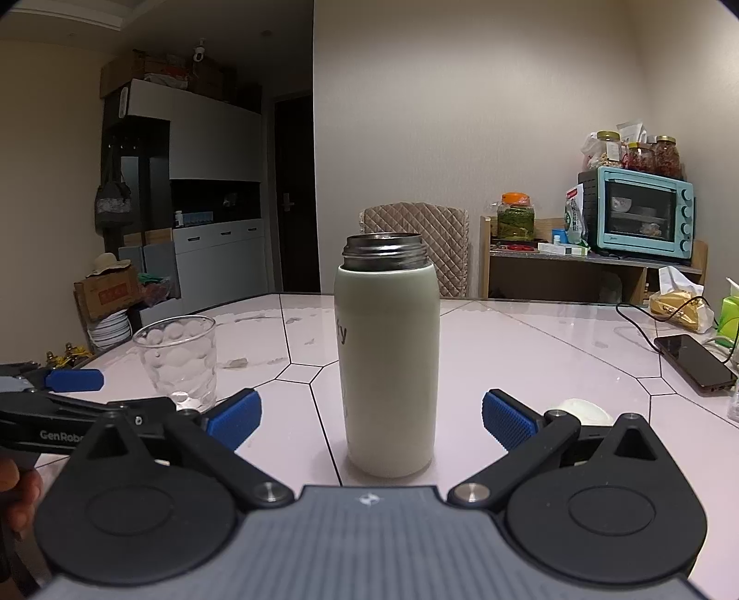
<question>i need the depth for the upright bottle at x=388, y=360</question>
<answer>18.8 cm</answer>
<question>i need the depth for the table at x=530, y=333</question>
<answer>48.2 cm</answer>
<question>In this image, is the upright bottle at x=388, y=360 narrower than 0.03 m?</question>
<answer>No</answer>
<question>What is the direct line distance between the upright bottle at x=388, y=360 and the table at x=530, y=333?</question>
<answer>37.6 cm</answer>
